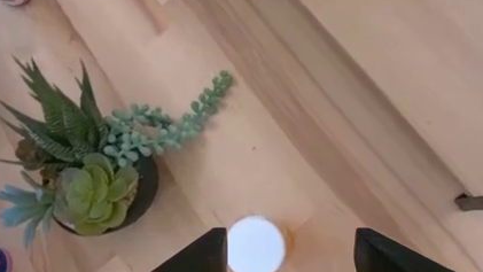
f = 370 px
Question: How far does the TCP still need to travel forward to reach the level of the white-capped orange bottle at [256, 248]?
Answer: That'd be 5.4 in.

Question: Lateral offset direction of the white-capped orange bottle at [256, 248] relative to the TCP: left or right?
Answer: Left.

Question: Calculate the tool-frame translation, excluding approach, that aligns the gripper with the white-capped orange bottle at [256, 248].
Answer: Shift 0.6 in to the left and 3.4 in down.

